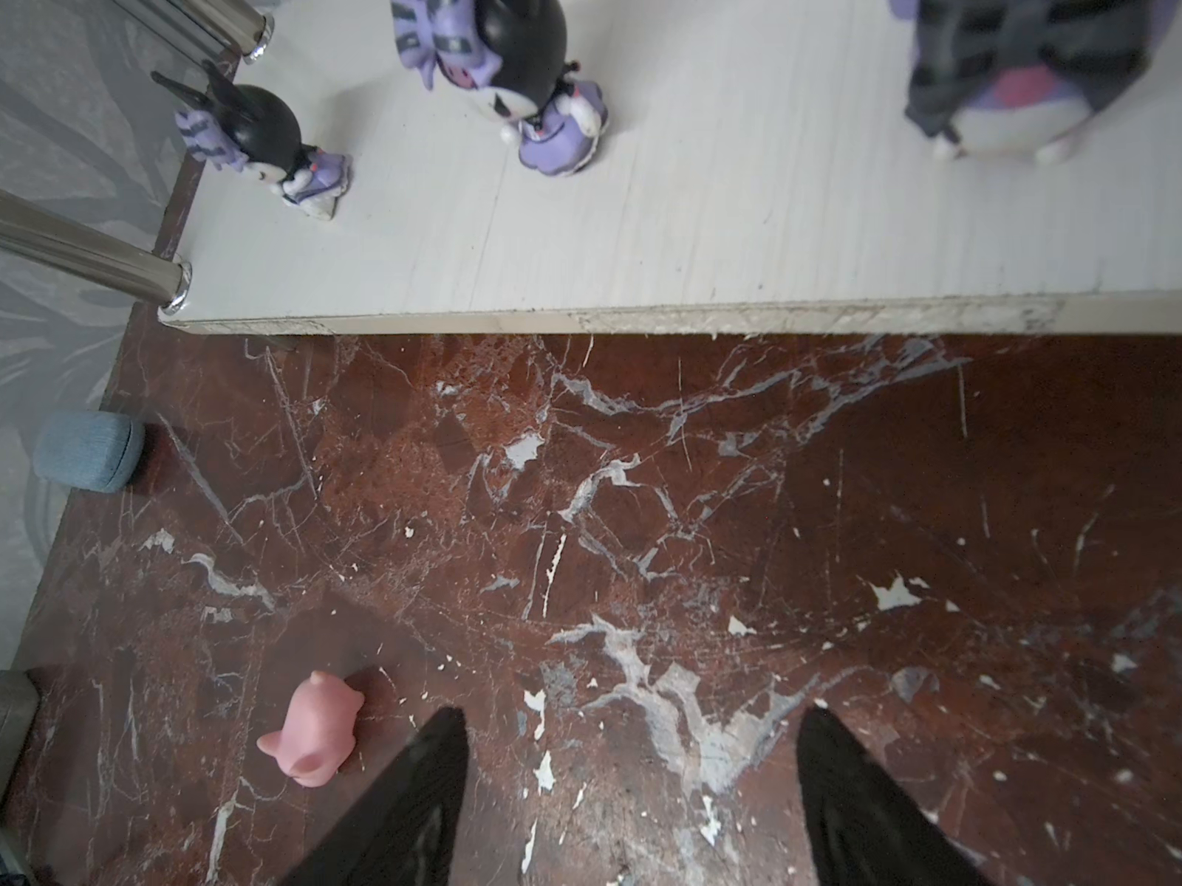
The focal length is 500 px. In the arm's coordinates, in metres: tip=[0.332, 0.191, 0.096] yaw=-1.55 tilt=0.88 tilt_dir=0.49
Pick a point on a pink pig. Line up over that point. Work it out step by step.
Pink pig: at (312, 746)
Going straight down, the gripper lands at: (744, 675)
Gap right in the picture ≈ -0.194 m
Gap up in the picture ≈ -0.034 m
Picture right, in the arm's axes = (cos(yaw), sin(yaw)) = (cos(-1.55), sin(-1.55)) = (0.021, -1.000)
Picture up, in the arm's axes = (-sin(yaw), cos(yaw)) = (1.000, 0.021)
Move = gap right × picture right + gap up × picture up = -0.194 × (0.021, -1.000) + (-0.034) × (1.000, 0.021) = (-0.038, 0.193) m
Goal = tip + move = (0.332, 0.191) + (-0.038, 0.193) = (0.294, 0.384) m
Length of the move = √((-0.038)² + 0.193²) = 0.197 m
Lined up before moving (within 0.02 m)? 0.197 ≥ 0.02, so no
